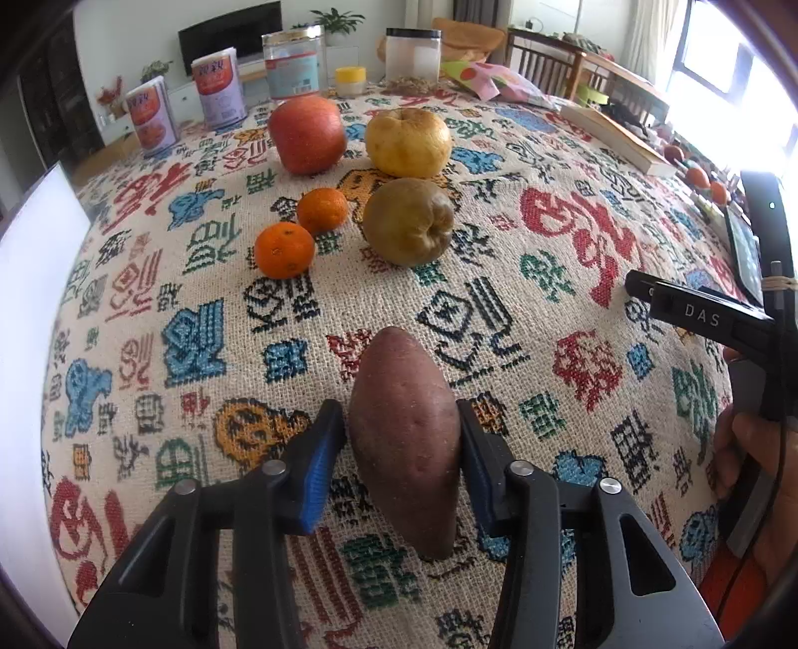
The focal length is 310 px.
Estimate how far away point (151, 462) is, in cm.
10.6
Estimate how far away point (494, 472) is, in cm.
7.6
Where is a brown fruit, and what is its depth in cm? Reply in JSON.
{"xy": [408, 217], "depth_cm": 14.2}
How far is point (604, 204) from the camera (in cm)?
23.3
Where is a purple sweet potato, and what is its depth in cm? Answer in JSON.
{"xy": [403, 409], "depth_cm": 9.3}
